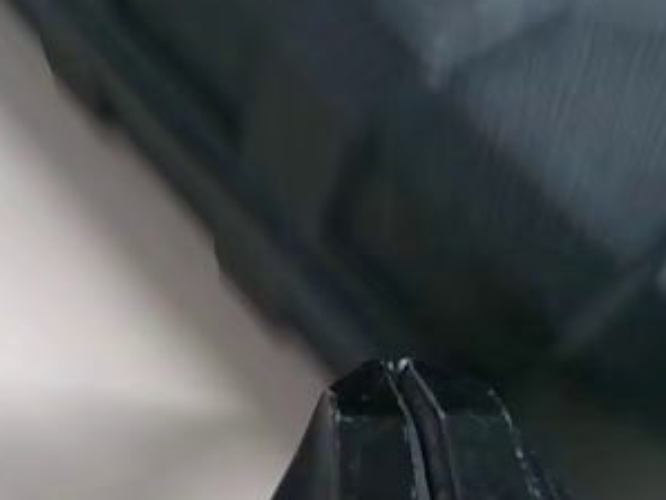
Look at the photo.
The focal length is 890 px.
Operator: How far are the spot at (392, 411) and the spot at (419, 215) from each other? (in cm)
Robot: About 2.4 cm.
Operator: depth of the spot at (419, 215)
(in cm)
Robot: 9.3 cm.
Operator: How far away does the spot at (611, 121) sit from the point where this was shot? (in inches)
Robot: About 3.6 in.
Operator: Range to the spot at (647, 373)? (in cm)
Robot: It's about 8.3 cm away.
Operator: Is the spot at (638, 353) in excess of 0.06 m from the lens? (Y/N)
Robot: Y.
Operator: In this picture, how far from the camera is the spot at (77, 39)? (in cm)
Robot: The camera is 12.9 cm from the spot at (77, 39).
